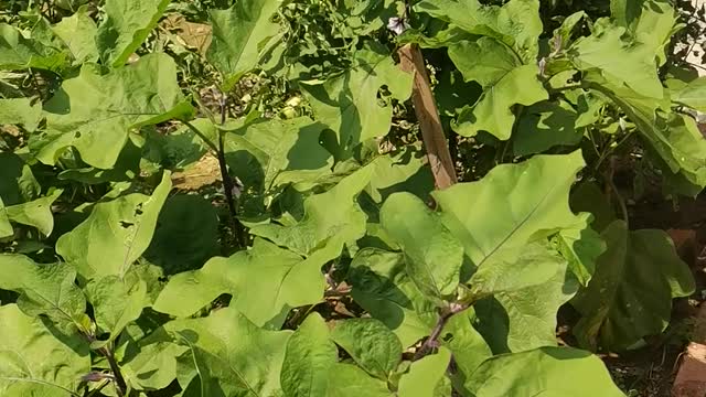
narrower than 0.056 metres, the wooden stick @ (428, 117)?
Yes
How big is the sunlit leaf @ (109, 109) along its longest side? Roughly is fine. Tell me briefly.
That's around 0.2 metres.
What's the distance from my viewpoint to the sunlit leaf @ (109, 109)? Roughly is fine. Tell me briefly.
Close to 2.0 metres.
